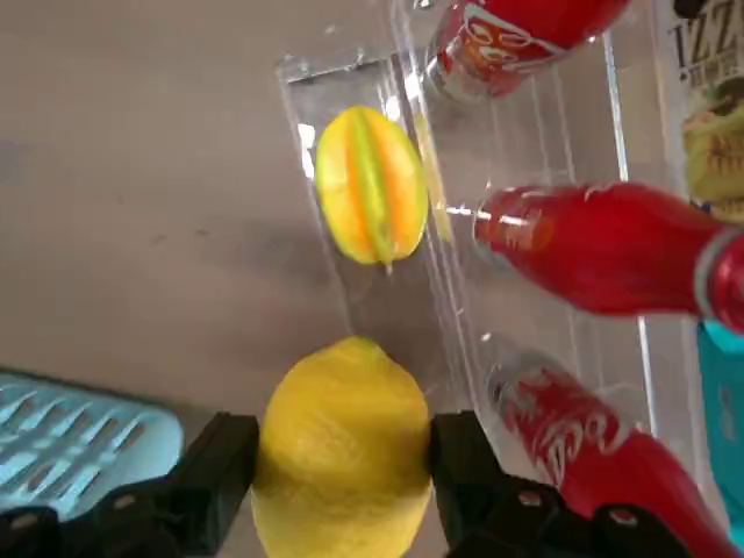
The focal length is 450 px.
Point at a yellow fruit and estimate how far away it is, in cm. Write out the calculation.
Location: (370, 185)
Endpoints: (355, 107), (386, 264)
Span in pixels = √((386 − 355)² + (264 − 107)²) = 160 px
Physical span ≈ 10.3 cm
Distance = focal length × physical span ÷ span in pixels = 450 × 10.3 ÷ 160 = 29.0 cm
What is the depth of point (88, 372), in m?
0.352
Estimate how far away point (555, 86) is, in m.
0.335
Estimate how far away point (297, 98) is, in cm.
32.4
